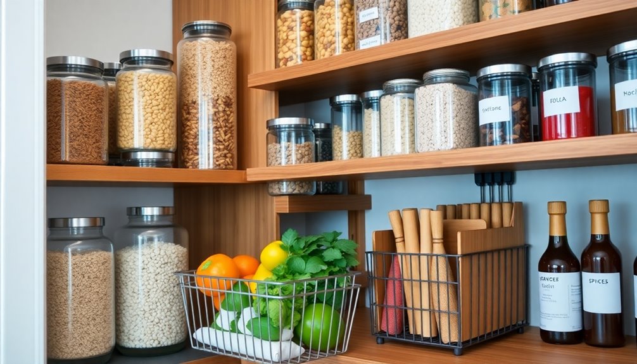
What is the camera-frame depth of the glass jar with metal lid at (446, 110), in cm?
109.4
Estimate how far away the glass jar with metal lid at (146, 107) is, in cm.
131.1
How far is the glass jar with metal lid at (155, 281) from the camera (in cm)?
127.8
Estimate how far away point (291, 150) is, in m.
1.34
